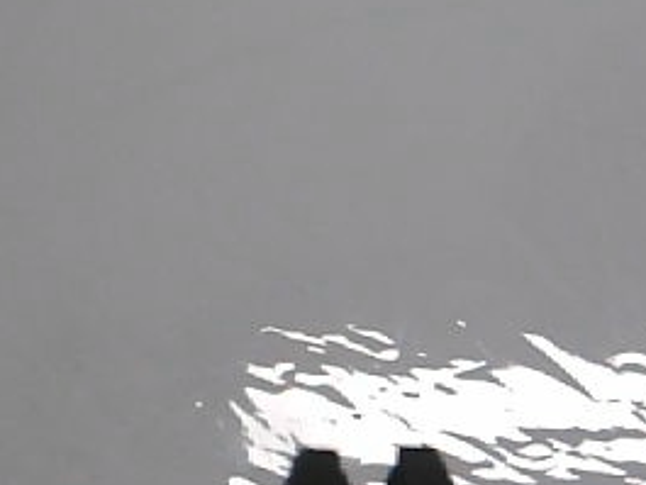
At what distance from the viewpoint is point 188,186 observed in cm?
30.1

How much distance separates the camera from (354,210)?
30.2cm

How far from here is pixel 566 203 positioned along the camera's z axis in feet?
1.018

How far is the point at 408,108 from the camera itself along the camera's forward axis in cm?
32.2

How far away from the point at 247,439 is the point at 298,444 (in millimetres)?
11

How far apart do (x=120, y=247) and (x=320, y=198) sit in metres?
0.051

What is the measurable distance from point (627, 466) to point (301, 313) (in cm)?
8.2

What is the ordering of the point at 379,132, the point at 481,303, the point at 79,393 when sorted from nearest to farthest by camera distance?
the point at 79,393, the point at 481,303, the point at 379,132

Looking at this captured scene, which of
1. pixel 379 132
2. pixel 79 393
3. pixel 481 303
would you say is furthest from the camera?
pixel 379 132

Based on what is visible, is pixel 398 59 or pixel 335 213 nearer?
pixel 335 213

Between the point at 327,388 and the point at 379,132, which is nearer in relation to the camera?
the point at 327,388

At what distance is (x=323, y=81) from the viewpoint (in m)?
0.324

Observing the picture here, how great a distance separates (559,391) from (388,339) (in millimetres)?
42

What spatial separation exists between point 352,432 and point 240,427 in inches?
0.98

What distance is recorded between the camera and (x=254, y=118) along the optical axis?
0.315 meters

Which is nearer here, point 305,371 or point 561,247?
point 305,371

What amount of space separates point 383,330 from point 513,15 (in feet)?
0.373

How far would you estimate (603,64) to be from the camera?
0.338 metres

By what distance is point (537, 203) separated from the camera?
12.17 inches

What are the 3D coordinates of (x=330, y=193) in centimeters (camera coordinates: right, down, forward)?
(0.2, -1.2, 30.4)

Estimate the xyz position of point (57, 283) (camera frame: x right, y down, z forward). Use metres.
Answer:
(-0.061, 0.009, 0.281)

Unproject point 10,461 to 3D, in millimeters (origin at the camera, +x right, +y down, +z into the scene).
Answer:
(-65, 46, 258)

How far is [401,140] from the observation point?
1.037 feet
